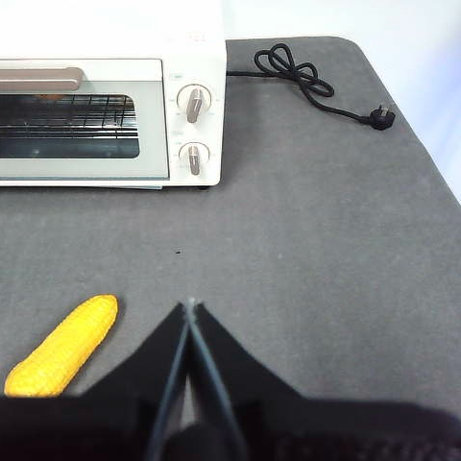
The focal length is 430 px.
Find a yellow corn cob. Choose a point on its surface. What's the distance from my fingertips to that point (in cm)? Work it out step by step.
Where the fingertips would meet: at (192, 312), depth ≈ 13.4 cm
Yellow corn cob: at (43, 375), depth ≈ 37.8 cm
Forward = object depth − fingertip depth = 37.8 − 13.4 = 24.4 cm
Right of the fingertips ≈ -13.0 cm
Down from the fingertips ≈ 10.1 cm
Straight-line distance = √(forward² + right² + down²) = √(24.4² + (-13.0)² + 10.1²) = 29.4 cm
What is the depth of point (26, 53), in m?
0.421
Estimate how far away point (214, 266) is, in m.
0.507
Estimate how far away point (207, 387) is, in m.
0.096
